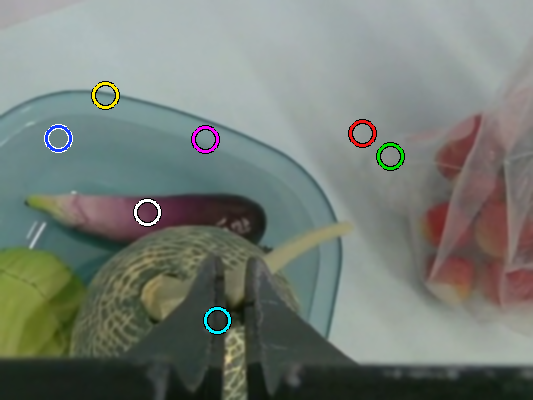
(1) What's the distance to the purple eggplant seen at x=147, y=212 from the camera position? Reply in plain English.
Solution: Estimated at 35.4 cm.
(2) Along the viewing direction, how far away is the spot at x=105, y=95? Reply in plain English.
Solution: Maybe 34.1 cm.
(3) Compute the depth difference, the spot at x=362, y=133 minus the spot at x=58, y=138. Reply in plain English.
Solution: By about 9.6 cm.
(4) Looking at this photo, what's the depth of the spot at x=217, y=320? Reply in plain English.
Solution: 9.6 cm, roughly.
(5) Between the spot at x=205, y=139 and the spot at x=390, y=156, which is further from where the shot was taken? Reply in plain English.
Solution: It's the spot at x=390, y=156.
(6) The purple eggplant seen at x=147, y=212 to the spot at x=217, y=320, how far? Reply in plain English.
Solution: Roughly 26.8 cm in a straight line.
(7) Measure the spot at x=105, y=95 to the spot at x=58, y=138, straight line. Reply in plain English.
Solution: Close to 4.9 cm.
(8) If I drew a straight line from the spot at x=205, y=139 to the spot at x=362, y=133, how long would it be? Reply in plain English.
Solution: 16.3 cm
